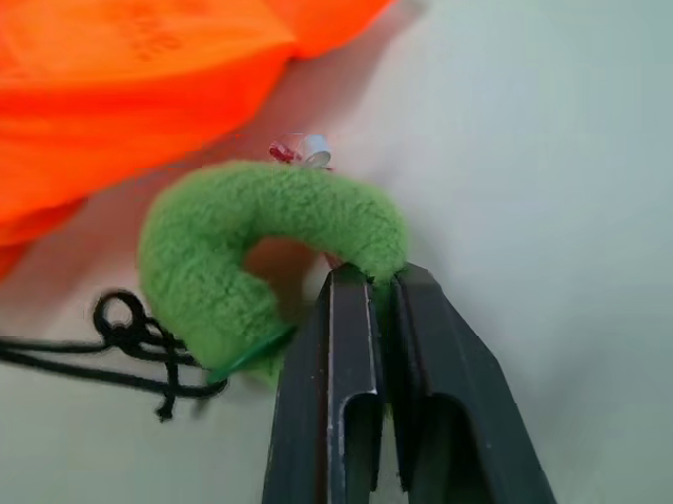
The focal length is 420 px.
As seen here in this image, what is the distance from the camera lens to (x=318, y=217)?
8.8cm

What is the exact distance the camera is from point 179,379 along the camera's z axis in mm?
99

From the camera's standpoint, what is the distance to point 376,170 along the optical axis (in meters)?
0.12

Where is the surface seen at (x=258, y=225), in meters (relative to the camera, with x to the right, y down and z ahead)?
(-0.016, -0.006, 0.091)

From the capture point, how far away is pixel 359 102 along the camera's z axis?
13.7 centimetres

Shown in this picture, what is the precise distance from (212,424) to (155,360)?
0.84 inches

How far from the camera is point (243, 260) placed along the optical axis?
93 mm

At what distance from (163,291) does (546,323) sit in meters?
0.09

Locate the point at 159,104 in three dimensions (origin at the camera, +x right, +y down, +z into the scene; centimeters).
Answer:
(-4.7, -4.0, 11.2)

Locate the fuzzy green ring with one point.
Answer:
(263,252)

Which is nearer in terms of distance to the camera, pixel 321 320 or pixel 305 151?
pixel 321 320

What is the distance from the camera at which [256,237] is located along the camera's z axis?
0.09 meters

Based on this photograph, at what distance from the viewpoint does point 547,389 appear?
93mm

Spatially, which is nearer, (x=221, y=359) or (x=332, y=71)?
(x=221, y=359)

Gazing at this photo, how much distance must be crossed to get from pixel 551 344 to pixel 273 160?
91mm

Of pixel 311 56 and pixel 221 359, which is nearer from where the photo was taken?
pixel 221 359

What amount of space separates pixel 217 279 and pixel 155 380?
0.04 m

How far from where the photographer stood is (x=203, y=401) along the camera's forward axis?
9.7cm
